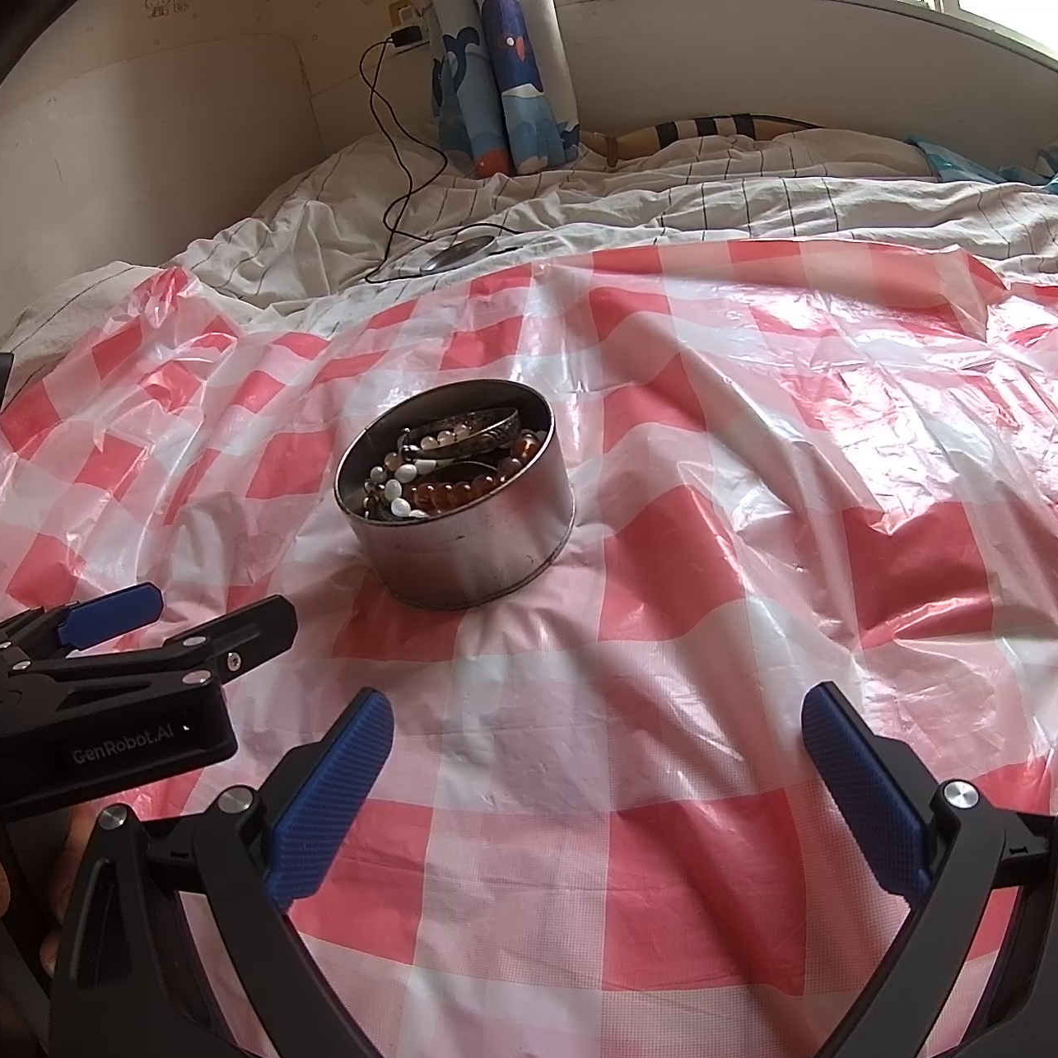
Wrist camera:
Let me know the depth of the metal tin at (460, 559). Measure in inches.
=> 7.1
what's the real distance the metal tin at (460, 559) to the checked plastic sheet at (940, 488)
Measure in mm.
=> 193
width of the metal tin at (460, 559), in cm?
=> 8.4
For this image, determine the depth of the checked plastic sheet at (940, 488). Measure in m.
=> 0.172
